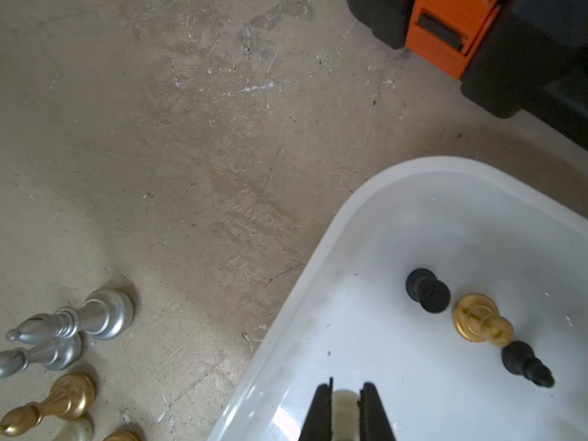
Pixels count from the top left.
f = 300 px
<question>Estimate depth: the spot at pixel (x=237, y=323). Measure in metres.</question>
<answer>~0.192 metres</answer>
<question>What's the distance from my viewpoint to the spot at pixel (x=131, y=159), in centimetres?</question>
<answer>~21.9 centimetres</answer>
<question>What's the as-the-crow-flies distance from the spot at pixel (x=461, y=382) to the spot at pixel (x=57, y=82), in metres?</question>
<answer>~0.319 metres</answer>
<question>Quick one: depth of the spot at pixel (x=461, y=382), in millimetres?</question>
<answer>~154 millimetres</answer>
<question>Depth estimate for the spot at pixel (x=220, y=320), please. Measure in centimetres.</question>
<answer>~19.4 centimetres</answer>
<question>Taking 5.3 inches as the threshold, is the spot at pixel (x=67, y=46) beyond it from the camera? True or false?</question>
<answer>true</answer>
